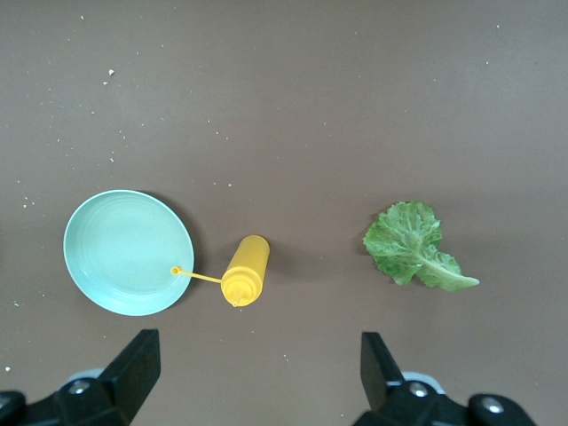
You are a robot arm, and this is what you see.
Question: By how much should the gripper move forward to bring its tips level with the mint-green plate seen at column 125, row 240? [centimeters] Number only.
Answer: 36.8

Question: How far ahead of your fingertips is the green lettuce leaf, counting only the way the gripper faces? [centimeters] Number only.
Answer: 33.6

Question: Where is the mint-green plate left-right relative to the gripper fingers, and how far? [centimeters] Number only. Count left as positive.
Answer: +23.4

Question: Side of the green lettuce leaf with respect to the end effector: left or right?
Answer: right

